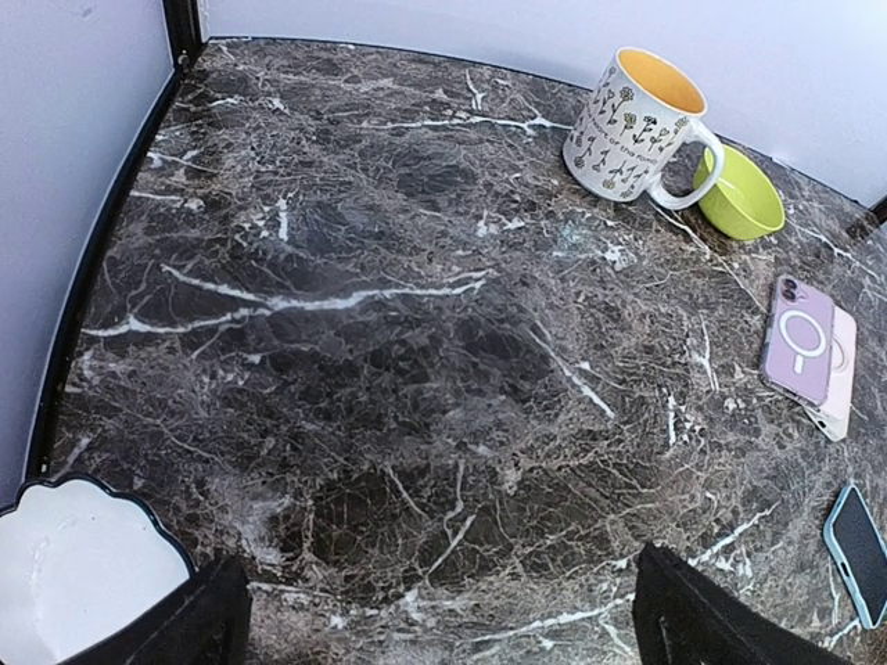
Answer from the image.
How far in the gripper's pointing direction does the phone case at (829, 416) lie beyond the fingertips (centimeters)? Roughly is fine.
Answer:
roughly 21 cm
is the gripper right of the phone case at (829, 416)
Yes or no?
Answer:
no
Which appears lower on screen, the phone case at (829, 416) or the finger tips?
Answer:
the finger tips
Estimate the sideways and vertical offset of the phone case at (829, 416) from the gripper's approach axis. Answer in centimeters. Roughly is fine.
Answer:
right: 36 cm / down: 11 cm
